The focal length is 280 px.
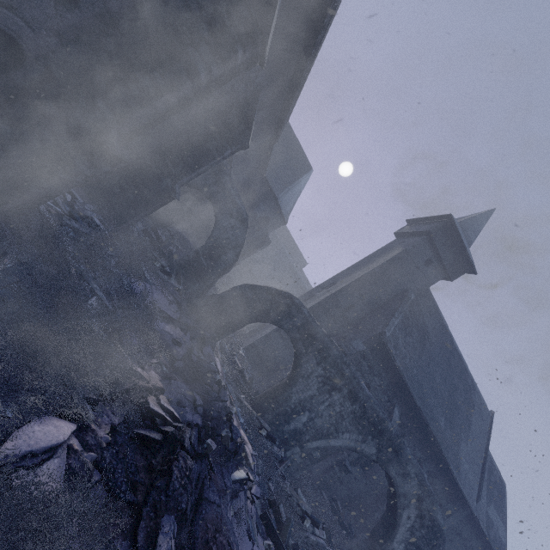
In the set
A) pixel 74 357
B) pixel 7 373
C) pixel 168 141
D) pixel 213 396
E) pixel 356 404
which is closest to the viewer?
pixel 7 373

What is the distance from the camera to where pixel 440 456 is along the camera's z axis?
643 inches

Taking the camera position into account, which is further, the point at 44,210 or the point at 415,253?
the point at 415,253

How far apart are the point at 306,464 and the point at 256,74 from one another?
13.3m

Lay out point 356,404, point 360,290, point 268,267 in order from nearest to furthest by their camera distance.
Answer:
1. point 356,404
2. point 360,290
3. point 268,267

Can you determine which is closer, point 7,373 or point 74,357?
point 7,373

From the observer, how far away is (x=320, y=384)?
418 inches

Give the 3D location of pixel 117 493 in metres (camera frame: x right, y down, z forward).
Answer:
(-1.84, 2.56, 3.21)

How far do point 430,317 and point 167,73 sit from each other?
20.2 meters

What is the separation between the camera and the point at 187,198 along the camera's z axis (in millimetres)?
12445

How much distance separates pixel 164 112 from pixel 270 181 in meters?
17.6

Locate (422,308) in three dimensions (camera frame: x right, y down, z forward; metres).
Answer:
(9.89, 2.22, 18.45)

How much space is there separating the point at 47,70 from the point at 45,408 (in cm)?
458

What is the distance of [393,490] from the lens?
11242 millimetres

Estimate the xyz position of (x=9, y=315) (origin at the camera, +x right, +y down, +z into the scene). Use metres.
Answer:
(-3.13, 0.48, 3.25)

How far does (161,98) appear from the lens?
13.5ft

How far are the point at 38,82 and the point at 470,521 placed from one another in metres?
27.9

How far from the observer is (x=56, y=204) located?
586cm

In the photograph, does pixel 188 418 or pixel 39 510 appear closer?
pixel 39 510

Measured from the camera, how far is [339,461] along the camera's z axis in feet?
46.3

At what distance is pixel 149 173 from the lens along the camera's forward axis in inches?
322

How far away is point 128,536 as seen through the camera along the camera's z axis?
3.03 m

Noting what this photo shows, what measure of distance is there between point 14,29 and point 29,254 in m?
2.92
